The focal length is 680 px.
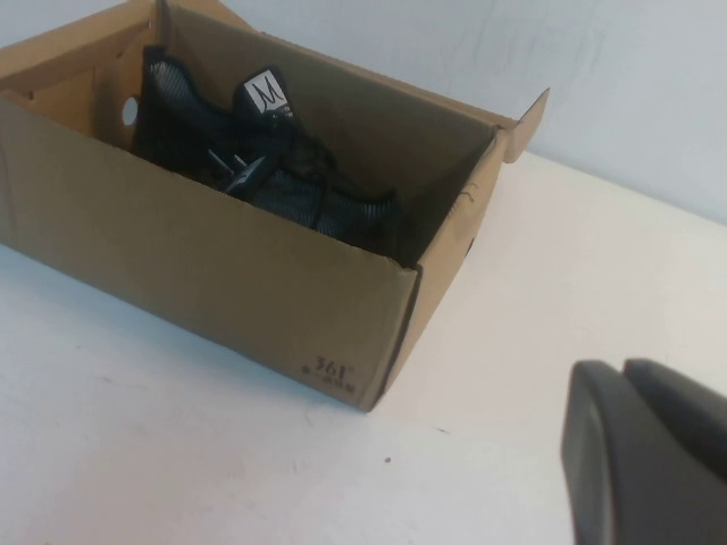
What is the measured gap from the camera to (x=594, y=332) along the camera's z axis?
22.11 inches

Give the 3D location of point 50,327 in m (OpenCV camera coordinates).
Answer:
(-0.194, 0.030, 0.442)

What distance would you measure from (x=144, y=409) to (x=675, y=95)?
61.8 cm

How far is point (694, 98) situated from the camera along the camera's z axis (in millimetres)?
714

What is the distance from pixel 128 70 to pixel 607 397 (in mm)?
555

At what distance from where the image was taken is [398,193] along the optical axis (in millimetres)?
597

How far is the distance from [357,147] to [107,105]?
20.8 centimetres

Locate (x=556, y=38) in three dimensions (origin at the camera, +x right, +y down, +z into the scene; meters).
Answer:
(0.216, -0.259, 0.736)

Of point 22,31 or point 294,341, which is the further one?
point 22,31

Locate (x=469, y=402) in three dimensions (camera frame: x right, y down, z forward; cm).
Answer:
(8.0, 8.4, 47.2)

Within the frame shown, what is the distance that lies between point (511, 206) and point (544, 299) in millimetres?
143

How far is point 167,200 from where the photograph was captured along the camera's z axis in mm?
407

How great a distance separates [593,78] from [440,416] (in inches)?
18.42

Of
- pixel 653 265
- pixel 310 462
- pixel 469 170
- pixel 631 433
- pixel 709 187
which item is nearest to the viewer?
pixel 631 433

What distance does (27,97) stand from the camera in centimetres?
47.7

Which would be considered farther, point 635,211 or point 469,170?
point 635,211

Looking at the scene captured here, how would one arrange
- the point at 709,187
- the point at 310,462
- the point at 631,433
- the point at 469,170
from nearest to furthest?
the point at 631,433
the point at 310,462
the point at 469,170
the point at 709,187

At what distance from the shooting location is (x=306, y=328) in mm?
427

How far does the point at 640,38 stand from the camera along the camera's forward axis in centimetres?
70.3

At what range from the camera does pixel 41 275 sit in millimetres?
476

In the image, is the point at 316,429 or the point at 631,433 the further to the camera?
the point at 316,429

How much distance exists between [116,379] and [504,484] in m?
0.25

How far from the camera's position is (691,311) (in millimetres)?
615
